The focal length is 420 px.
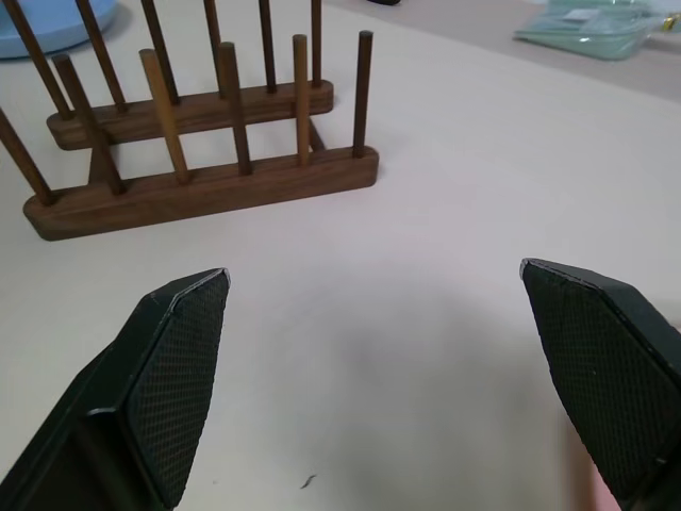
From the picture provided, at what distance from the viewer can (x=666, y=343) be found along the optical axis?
63mm

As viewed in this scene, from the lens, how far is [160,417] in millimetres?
65

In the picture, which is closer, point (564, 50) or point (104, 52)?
point (104, 52)

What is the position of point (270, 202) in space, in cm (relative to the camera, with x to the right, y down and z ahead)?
(-3.9, -3.1, 25.5)

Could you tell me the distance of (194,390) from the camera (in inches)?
3.09

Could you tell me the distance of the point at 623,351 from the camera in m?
0.067

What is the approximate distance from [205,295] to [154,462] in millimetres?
34

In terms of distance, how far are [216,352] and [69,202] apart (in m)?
0.193

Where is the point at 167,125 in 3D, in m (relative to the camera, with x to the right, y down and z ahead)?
(-0.083, -0.064, 0.207)

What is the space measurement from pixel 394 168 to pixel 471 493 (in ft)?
0.639

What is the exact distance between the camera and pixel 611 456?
0.070 m

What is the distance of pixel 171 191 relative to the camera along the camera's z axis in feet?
0.780

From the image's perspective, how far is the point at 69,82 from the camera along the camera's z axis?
204mm

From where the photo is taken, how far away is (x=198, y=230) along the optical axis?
9.44 inches

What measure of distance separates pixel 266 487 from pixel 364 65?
0.715 feet

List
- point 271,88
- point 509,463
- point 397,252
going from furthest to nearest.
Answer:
point 271,88
point 397,252
point 509,463

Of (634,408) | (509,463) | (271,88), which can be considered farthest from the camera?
(271,88)

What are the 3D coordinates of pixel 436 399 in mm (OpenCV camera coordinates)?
(41, 59, 169)

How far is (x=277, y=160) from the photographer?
0.265m

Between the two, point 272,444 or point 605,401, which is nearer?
point 605,401

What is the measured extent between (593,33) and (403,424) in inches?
18.24

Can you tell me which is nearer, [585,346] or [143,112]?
[585,346]
